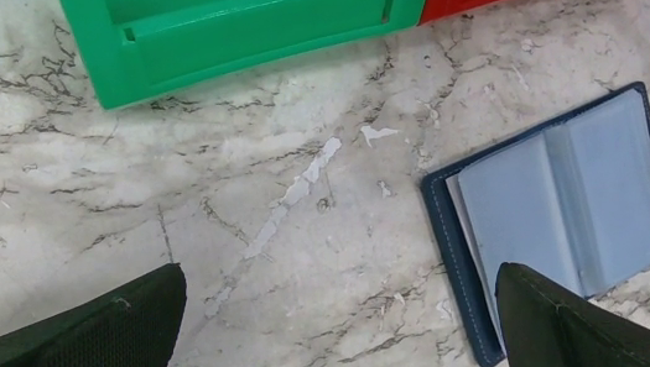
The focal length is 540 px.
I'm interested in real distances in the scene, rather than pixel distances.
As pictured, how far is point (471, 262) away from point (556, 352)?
0.152 metres

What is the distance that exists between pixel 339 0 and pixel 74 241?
0.127m

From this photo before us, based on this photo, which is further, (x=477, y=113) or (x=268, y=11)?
(x=477, y=113)

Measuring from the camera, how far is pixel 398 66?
9.57 inches

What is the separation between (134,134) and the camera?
205 millimetres

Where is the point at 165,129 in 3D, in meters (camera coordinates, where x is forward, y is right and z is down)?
(0.208, -0.060, -0.020)

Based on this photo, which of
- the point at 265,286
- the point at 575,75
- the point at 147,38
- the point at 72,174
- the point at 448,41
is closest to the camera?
the point at 147,38

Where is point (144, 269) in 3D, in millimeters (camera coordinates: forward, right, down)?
(207, -68, 33)

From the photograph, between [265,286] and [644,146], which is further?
[644,146]

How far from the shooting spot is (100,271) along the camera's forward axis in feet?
0.661

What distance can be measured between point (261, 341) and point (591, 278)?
0.178m

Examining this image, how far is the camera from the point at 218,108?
0.215m

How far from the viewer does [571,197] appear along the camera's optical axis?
0.269 meters

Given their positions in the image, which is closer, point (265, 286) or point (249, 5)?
point (249, 5)

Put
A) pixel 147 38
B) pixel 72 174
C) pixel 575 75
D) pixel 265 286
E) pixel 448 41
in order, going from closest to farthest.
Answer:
pixel 147 38 → pixel 72 174 → pixel 265 286 → pixel 448 41 → pixel 575 75

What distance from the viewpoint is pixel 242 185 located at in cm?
21.9

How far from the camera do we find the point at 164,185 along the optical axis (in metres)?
0.209

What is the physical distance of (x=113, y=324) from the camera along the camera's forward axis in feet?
0.352

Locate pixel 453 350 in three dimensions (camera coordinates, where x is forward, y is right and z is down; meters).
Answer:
(0.257, 0.064, 0.083)

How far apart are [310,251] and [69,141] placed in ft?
0.328

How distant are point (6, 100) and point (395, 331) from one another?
0.589ft

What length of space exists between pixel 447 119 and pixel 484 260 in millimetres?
69

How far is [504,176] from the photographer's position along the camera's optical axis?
0.256 meters
